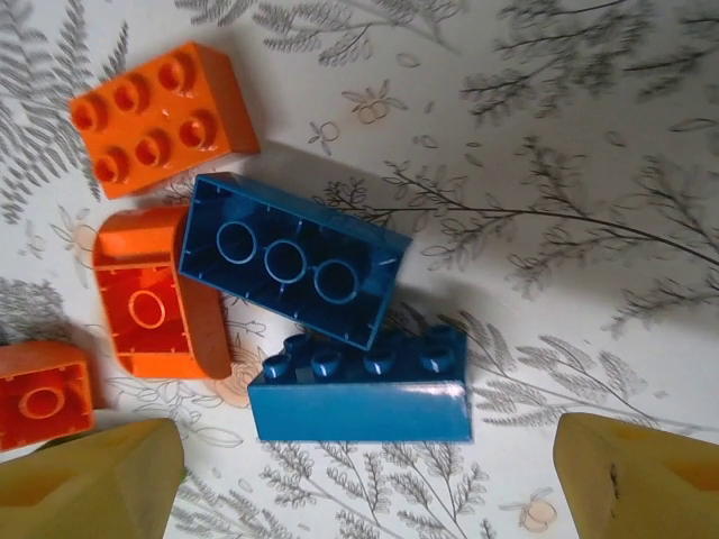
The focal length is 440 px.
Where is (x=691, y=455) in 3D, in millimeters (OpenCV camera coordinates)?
(54, 31, 71)

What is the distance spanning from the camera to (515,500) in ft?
0.50

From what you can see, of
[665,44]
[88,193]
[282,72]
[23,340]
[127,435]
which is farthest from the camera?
[23,340]

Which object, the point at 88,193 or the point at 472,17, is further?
the point at 88,193

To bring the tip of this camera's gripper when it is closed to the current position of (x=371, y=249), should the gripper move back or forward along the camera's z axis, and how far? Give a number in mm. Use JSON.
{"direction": "forward", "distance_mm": 31}

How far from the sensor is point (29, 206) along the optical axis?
0.557 ft

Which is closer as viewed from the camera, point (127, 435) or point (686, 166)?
point (127, 435)

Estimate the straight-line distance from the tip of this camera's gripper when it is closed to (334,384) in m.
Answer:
0.03

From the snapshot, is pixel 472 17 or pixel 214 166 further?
pixel 214 166

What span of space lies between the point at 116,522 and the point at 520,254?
11.6 centimetres

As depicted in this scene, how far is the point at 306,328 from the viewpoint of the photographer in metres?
0.15

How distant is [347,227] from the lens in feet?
0.39

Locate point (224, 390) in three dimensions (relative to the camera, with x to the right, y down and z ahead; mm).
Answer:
(-54, 47, 170)

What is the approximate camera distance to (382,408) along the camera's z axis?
11.9cm

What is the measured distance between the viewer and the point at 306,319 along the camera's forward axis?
0.13 metres

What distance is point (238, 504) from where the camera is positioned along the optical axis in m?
0.18

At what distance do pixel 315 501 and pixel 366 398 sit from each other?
81 millimetres

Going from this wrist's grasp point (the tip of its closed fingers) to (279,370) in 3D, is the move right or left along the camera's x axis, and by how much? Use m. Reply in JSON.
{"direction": "left", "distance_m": 0.026}

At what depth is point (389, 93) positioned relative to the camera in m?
0.13

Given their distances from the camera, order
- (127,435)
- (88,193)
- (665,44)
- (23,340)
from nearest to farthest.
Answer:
(127,435)
(665,44)
(88,193)
(23,340)

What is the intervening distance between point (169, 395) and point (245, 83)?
12.4 cm

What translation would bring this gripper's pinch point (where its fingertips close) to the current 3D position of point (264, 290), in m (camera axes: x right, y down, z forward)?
(-0.031, -0.029, 0.040)

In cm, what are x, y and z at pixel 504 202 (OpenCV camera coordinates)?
(4.2, -2.0, 12.9)

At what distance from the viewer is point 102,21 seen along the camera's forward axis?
14.3cm

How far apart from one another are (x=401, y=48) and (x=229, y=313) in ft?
0.35

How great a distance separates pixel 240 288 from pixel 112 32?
3.81 inches

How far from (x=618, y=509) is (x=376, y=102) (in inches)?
4.46
